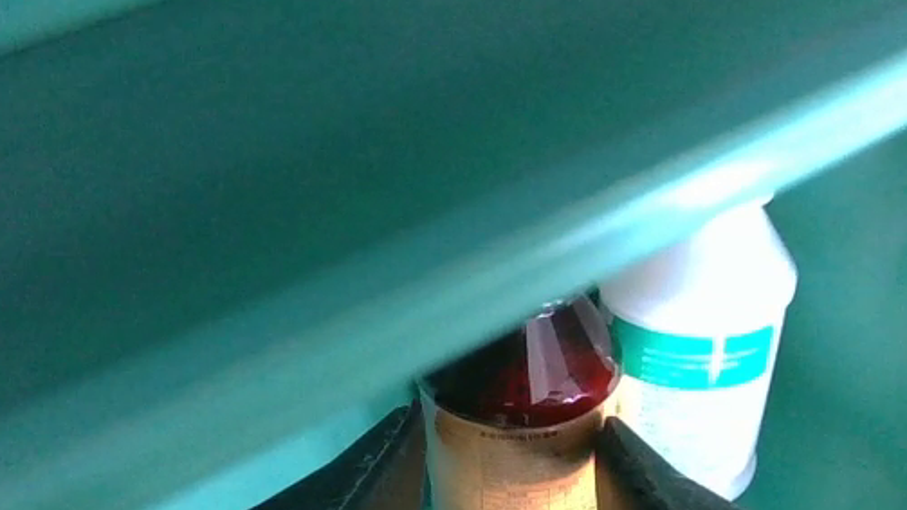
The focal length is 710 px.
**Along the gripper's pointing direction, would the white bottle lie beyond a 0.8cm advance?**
yes

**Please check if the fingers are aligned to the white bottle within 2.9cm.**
no

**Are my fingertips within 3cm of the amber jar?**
yes

